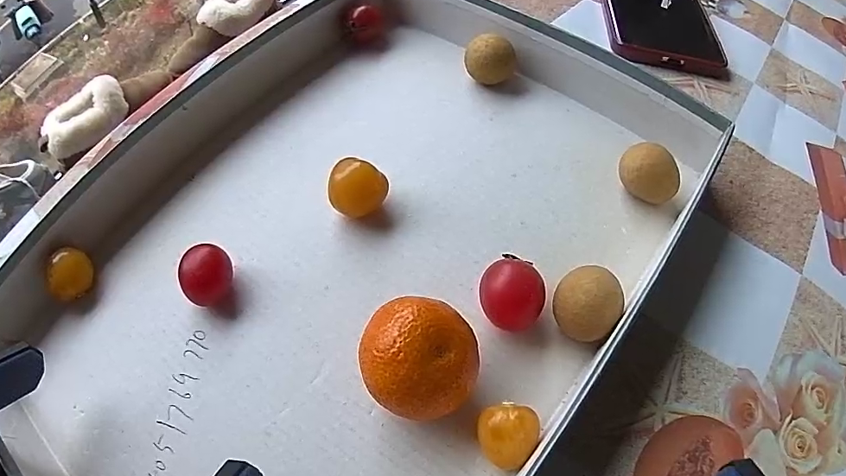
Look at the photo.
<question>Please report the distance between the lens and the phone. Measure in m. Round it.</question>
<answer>0.29</answer>
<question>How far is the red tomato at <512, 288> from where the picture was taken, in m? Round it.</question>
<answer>0.18</answer>
